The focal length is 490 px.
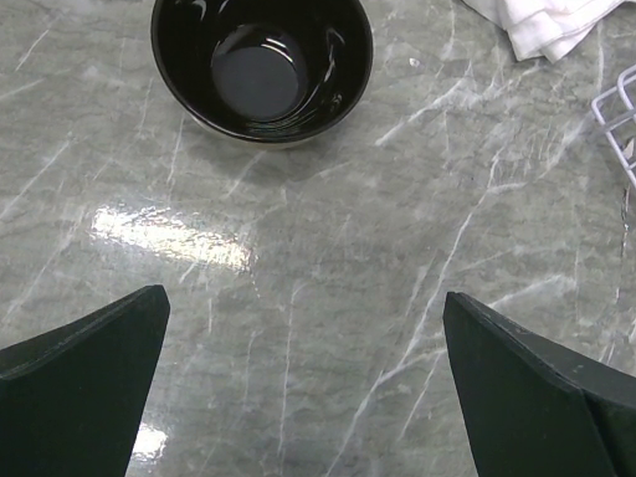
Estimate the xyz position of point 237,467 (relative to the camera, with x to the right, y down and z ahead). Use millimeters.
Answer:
(-45, 130, 273)

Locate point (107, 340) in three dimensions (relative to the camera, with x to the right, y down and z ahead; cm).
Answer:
(-4.8, 2.3, 11.1)

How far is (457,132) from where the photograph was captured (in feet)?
1.085

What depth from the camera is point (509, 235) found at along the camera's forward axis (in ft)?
1.075

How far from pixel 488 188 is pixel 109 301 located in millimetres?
250

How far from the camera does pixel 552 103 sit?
35.0 cm

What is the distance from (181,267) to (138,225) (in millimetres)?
35

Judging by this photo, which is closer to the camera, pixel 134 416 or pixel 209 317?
pixel 134 416

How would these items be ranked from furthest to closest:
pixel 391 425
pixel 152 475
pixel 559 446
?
pixel 391 425
pixel 152 475
pixel 559 446

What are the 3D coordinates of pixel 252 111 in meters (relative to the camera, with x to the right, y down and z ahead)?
(-0.039, -0.076, 0.292)

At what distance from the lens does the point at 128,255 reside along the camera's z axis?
0.911 ft

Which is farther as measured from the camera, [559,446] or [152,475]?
[152,475]

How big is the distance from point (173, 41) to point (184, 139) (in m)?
0.060

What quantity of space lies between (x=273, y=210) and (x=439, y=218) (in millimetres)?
109

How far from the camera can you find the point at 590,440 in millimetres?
67

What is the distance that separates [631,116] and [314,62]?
227 millimetres

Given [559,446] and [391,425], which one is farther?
[391,425]

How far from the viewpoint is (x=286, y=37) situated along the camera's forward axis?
29.8cm

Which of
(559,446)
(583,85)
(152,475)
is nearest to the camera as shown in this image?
(559,446)

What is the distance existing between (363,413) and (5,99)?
276 millimetres

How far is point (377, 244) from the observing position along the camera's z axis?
308mm

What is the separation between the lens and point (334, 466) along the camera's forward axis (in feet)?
0.930

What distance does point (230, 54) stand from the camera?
29.3 centimetres
